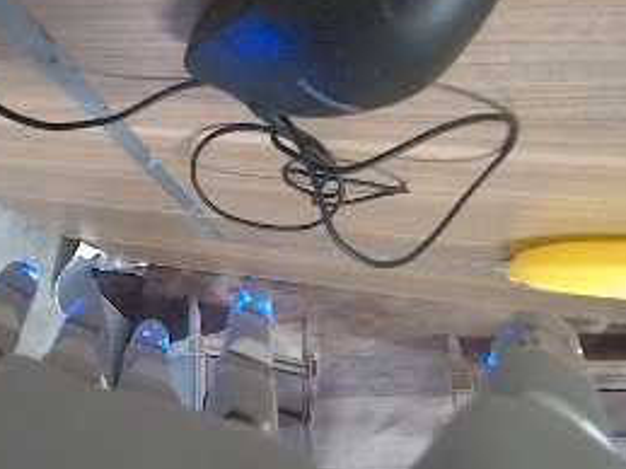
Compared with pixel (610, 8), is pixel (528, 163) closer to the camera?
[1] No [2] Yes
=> [1]
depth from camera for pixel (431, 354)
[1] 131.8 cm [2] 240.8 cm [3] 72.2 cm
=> [3]
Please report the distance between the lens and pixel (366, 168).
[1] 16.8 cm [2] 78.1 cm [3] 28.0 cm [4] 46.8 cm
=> [3]
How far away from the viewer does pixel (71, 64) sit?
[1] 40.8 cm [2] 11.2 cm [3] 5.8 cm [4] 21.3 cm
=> [4]
